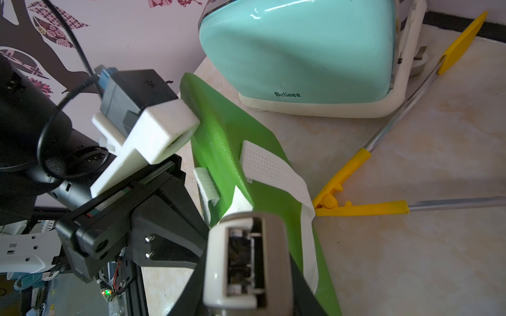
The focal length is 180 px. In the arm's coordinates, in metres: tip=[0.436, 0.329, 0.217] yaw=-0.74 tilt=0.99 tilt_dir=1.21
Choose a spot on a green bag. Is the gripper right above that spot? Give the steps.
Green bag: at (206, 103)
Spot straight below the gripper: (248, 253)
Error right in the picture ≈ -0.020 m
Error up in the picture ≈ 0.084 m
Picture right, in the arm's axes = (cos(yaw), sin(yaw)) = (cos(-0.74), sin(-0.74)) = (0.738, -0.674)
Picture up, in the arm's axes = (-sin(yaw), cos(yaw)) = (0.674, 0.738)
Move = error right * picture right + error up * picture up = -0.020 * (0.738, -0.674) + 0.084 * (0.674, 0.738) = (0.042, 0.075) m
Goal = tip + move = (0.436, 0.329) + (0.042, 0.075) = (0.478, 0.404) m
Length of the move = sqrt(0.042^2 + 0.075^2) = 0.086 m
Lined up (within 0.02 m)? 0.086 >= 0.02, so no
